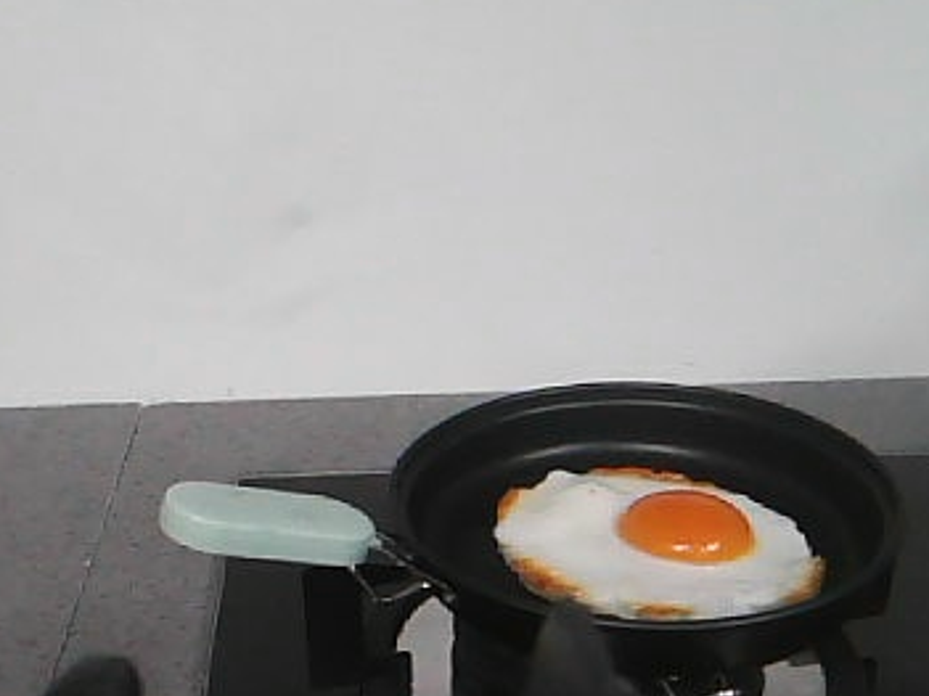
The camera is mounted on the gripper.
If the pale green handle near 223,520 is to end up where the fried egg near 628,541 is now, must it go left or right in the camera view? Right
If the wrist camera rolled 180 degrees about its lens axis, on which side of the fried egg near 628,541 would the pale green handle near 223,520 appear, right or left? Right
